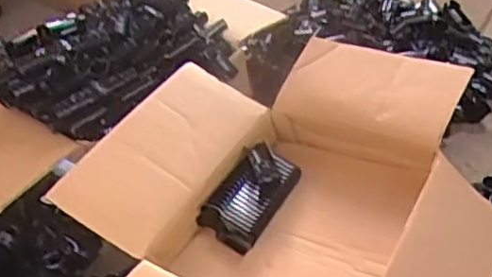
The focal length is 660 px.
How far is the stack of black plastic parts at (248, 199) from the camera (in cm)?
87.6
